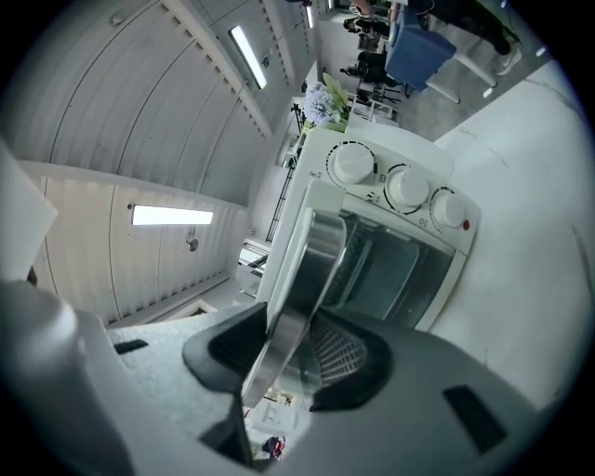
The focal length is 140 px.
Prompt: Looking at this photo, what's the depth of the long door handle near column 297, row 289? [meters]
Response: Maybe 0.08 m.

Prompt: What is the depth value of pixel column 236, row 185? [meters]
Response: Roughly 2.82 m.

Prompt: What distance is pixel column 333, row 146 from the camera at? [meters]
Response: Depth: 0.13 m.

